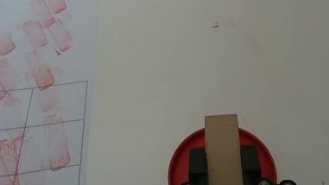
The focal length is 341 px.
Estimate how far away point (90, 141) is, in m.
0.232
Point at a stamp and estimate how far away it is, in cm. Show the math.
Pixel: (223, 156)
Edges: (207, 165), (241, 163)
Span in the image = √((241 - 207)² + (165 - 163)²) = 34 px
True span ≈ 1.6 cm
Depth = focal length · true span / span in the image = 341 · 1.6 / 34 = 16.0 cm
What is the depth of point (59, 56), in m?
0.272
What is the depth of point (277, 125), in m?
0.240
